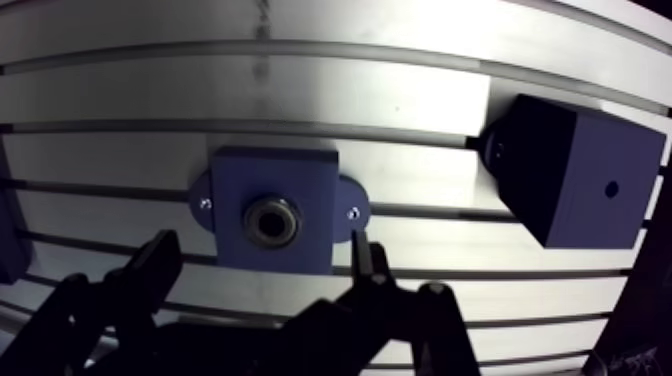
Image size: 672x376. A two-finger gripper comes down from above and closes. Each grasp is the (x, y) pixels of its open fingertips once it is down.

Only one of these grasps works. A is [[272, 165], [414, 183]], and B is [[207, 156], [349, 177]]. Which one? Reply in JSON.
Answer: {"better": "B", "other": "finger_hits_object"}

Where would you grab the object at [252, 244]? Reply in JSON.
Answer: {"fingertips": [[209, 201], [347, 210]]}

